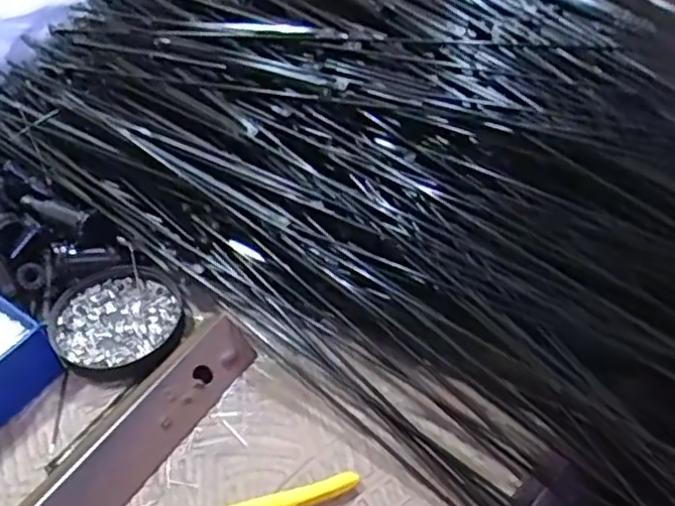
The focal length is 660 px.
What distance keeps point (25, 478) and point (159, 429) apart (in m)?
0.082

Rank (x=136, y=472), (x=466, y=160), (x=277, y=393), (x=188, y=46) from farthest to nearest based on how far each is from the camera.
(x=188, y=46), (x=466, y=160), (x=277, y=393), (x=136, y=472)

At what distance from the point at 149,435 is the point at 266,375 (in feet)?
0.265

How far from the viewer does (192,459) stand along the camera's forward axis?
0.379 metres

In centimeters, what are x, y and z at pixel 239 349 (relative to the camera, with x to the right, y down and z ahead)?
(-6.3, 6.2, 41.7)

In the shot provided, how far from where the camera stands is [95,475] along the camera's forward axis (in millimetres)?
357

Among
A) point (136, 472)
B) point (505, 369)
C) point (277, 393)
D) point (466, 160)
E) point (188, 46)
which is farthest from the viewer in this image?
point (505, 369)

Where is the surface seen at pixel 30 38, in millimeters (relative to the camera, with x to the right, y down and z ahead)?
(-269, -188, 577)

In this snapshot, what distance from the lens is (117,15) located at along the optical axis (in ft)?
1.756

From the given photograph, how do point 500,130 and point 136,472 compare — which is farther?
point 500,130

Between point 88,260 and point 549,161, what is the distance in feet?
1.043

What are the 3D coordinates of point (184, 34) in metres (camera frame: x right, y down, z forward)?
(-0.115, -0.164, 0.497)

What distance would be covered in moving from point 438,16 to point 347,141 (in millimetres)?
134

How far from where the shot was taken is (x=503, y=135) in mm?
428

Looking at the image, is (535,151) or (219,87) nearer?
(535,151)

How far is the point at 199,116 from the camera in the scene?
478 mm

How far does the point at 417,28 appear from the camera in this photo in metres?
0.502

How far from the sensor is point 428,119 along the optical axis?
0.457 meters

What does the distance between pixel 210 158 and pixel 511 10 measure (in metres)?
0.265

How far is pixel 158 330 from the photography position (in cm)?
43.3

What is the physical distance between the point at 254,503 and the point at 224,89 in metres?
0.285

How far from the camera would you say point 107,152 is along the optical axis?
49.0 cm

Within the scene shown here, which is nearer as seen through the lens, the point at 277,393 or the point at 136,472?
the point at 136,472
